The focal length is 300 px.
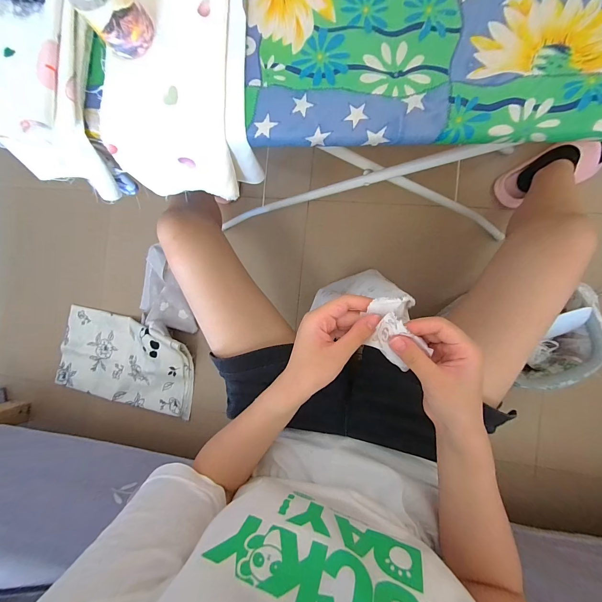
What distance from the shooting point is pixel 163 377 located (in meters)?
0.824

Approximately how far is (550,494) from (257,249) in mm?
906

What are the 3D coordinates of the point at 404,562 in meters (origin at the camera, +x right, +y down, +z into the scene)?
(0.088, 0.221, 0.250)

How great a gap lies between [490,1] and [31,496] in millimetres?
869

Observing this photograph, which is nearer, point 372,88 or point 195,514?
point 372,88

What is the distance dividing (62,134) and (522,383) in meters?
0.787

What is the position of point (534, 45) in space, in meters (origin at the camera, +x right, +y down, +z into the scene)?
(0.182, -0.199, 0.231)

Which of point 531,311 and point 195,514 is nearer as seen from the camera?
point 195,514

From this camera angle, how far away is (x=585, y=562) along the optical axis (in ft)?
1.616

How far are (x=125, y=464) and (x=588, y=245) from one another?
0.868m

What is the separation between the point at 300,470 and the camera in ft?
1.194

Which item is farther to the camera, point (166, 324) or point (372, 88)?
point (166, 324)

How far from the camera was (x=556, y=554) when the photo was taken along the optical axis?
50.4cm

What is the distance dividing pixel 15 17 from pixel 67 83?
0.286 feet

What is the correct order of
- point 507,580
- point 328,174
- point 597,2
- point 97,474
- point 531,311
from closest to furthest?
point 597,2
point 507,580
point 531,311
point 97,474
point 328,174

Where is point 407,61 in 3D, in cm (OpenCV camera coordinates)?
(8.9, -20.0, 24.7)

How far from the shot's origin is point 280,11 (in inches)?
10.46

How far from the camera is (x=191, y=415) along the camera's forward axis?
0.833 metres

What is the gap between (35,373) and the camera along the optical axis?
1.088m

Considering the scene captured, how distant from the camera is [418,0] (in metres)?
0.246

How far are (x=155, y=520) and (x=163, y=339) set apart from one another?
55.7 centimetres

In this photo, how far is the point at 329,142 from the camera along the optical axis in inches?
10.55

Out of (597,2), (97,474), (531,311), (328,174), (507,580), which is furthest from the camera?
(328,174)
